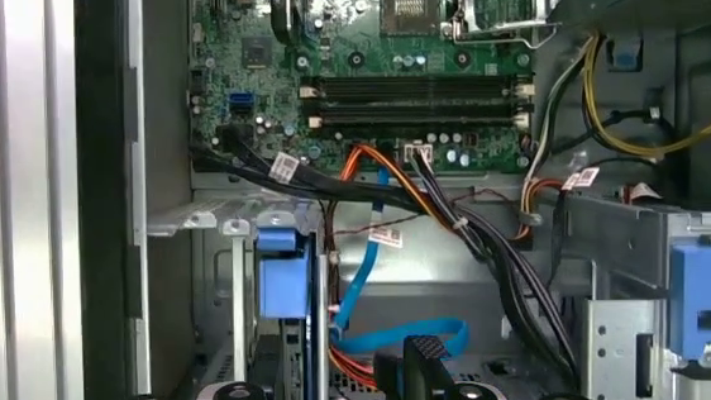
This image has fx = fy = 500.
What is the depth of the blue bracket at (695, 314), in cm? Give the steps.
Physical size ≈ 4.7 cm
Edges: (695, 246), (695, 358)
Size in pixels = 358 − 246 = 112 px
Distance = focal length × physical size / size in pixels = 500 × 4.7 / 112 = 21.0 cm
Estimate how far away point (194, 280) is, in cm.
38.2
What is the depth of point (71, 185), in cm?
39.1
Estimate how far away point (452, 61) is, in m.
0.358
